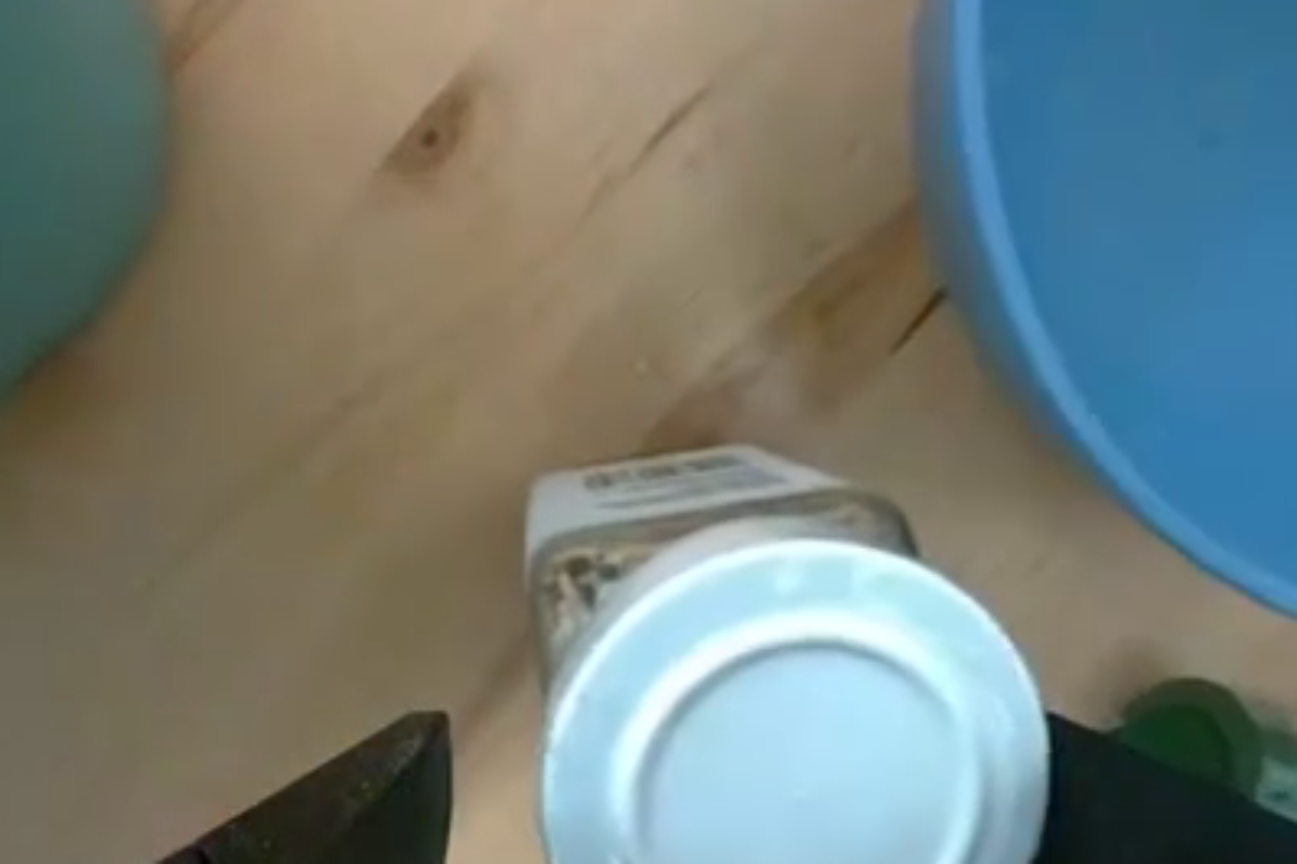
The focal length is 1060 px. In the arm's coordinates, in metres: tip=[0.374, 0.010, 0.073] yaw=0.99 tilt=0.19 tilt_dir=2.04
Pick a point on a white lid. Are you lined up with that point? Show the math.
White lid: pixel (793, 738)
Going straight down, the gripper lands at: (728, 751)
Offset right in the picture ≈ 0.001 m
Offset up in the picture ≈ 0.009 m
Picture right, in the arm's axes = (cos(yaw), sin(yaw)) = (cos(0.99), sin(0.99)) = (0.549, 0.836)
Picture up, in the arm's axes = (-sin(yaw), cos(yaw)) = (-0.836, 0.549)
Move = offset right × picture right + offset up × picture up = 0.001 × (0.549, 0.836) + 0.009 × (-0.836, 0.549) = (-0.007, 0.006) m
Target = tip + move = (0.374, 0.010) + (-0.007, 0.006) = (0.367, 0.016) m
Distance to move = √((-0.007)² + 0.006²) = 0.009 m
Lined up (within 0.02 m)? 0.009 < 0.02, so yes
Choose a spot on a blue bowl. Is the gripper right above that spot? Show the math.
Blue bowl: pixel (1292, 180)
Going straight down, the gripper lands at: (728, 751)
Offset right in the picture ≈ 0.113 m
Offset up in the picture ≈ 0.072 m
Picture right, in the arm's axes = (cos(yaw), sin(yaw)) = (cos(0.99), sin(0.99)) = (0.549, 0.836)
Picture up, in the arm's axes = (-sin(yaw), cos(yaw)) = (-0.836, 0.549)
Move = offset right × picture right + offset up × picture up = 0.113 × (0.549, 0.836) + 0.072 × (-0.836, 0.549) = (0.002, 0.134) m
Target = tip + move = (0.374, 0.010) + (0.002, 0.134) = (0.376, 0.144) m
Distance to move = √(0.002² + 0.134²) = 0.134 m
Lined up (within 0.02 m)? 0.134 ≥ 0.02, so no
